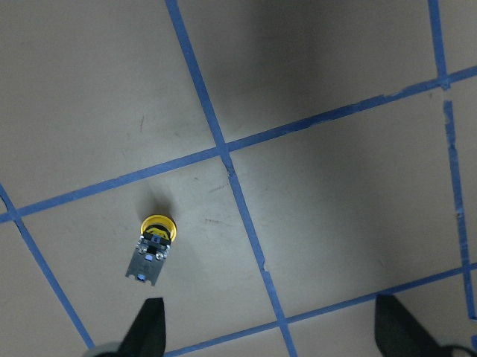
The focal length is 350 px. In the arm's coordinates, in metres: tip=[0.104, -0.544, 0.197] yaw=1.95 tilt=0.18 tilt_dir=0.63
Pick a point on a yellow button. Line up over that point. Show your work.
Yellow button: at (151, 249)
Spot straight below the gripper: (244, 179)
Error right in the image ≈ -0.096 m
Error up in the image ≈ -0.060 m
Image right, in the arm's axes = (cos(yaw), sin(yaw)) = (cos(1.95), sin(1.95)) = (-0.370, 0.929)
Image up, in the arm's axes = (-sin(yaw), cos(yaw)) = (-0.929, -0.370)
Move = error right · image right + error up · image up = -0.096 · (-0.370, 0.929) + (-0.060) · (-0.929, -0.370) = (0.091, -0.067) m
Goal = tip + move = (0.104, -0.544) + (0.091, -0.067) = (0.195, -0.611) m
Distance to move = √(0.091² + (-0.067)²) = 0.113 m
Lined up already (within 0.02 m)? 0.113 ≥ 0.02, so no
